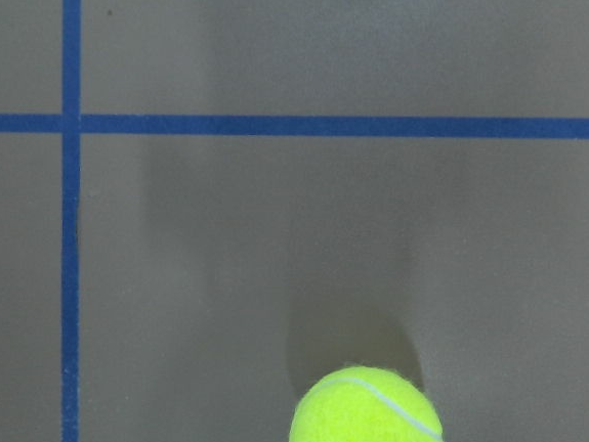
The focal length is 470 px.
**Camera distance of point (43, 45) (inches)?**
9.0 in

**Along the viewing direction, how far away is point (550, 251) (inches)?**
8.8 in

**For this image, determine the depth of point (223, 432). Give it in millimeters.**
237 mm

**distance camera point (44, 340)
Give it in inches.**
9.4 in

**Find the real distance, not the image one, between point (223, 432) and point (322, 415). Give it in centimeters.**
8.0 cm

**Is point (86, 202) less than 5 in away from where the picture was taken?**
no

